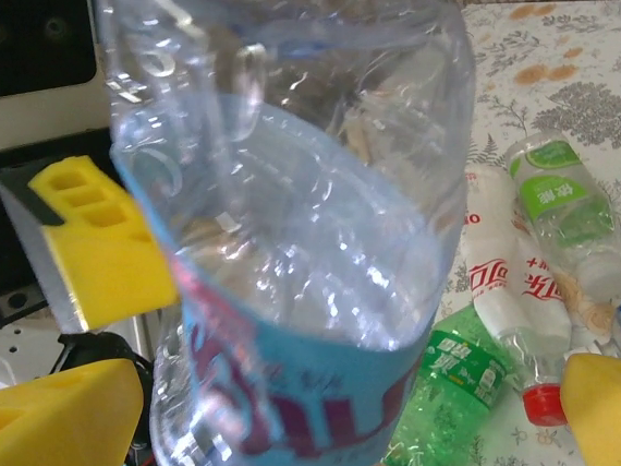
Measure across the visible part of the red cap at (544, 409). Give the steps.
Real size: about 2.4 cm
Endpoints: (539, 385), (548, 426)
Size in the image = sqrt((548 - 539)^2 + (426 - 385)^2) = 42 px
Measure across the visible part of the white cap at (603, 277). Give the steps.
Real size: about 3.3 cm
Endpoints: (591, 255), (614, 296)
Size in the image = sqrt((614 - 591)^2 + (296 - 255)^2) = 47 px
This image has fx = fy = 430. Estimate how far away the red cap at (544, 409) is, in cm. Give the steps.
Distance from the camera = focal length * real size / size in the image = 430 * 2.4 / 42 = 24.6 cm
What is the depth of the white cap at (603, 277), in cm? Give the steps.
Distance from the camera = focal length * real size / size in the image = 430 * 3.3 / 47 = 30.2 cm
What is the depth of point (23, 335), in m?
0.391
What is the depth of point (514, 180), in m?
0.383
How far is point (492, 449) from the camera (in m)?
0.299
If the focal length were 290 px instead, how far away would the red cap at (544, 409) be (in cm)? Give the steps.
Distance from the camera = focal length * real size / size in the image = 290 * 2.4 / 42 = 16.6 cm
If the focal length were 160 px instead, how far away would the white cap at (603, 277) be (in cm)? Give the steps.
Distance from the camera = focal length * real size / size in the image = 160 * 3.3 / 47 = 11.2 cm
